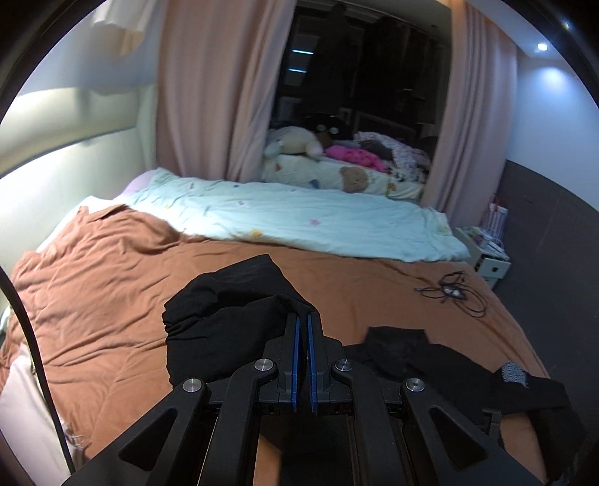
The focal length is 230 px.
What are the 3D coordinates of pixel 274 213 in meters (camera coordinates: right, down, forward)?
(-0.110, -0.185, 0.923)

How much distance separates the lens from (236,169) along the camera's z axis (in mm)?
1234

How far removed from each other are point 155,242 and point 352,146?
4.705ft

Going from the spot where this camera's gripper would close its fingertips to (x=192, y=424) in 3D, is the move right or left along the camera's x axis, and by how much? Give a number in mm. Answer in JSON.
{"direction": "left", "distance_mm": 31}

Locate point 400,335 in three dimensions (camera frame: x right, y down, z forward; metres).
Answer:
(0.253, 0.200, 0.526)

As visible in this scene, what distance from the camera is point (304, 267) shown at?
2.398 ft

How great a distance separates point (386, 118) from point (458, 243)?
133.6 centimetres

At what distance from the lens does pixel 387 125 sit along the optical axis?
5.735ft

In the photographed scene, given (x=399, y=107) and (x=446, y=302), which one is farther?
(x=399, y=107)

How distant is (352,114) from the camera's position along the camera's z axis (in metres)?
1.736

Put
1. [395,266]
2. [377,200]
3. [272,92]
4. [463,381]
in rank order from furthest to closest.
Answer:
[377,200] → [272,92] → [395,266] → [463,381]

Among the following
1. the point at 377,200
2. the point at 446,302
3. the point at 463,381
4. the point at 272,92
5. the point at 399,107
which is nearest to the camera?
the point at 463,381

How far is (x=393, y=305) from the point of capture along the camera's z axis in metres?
0.635

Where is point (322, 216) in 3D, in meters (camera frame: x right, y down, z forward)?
(0.092, -0.184, 0.977)

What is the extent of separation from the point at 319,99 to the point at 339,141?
37.4 cm

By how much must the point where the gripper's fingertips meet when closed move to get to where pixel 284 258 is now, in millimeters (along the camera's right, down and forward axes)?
(-57, -35, 620)

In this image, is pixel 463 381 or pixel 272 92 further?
pixel 272 92

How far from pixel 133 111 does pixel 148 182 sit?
47.3 cm

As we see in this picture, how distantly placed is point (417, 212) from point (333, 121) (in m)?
1.035

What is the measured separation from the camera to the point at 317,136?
1461 mm

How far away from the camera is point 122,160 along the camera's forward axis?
850 millimetres

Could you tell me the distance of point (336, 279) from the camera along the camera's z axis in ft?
2.309

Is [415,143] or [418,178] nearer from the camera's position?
[418,178]

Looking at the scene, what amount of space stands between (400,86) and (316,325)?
1985mm

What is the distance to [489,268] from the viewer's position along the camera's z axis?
119.3cm

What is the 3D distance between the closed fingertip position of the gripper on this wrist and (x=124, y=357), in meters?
0.472

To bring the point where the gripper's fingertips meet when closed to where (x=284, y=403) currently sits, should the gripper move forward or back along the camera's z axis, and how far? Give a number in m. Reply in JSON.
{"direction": "back", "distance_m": 0.068}
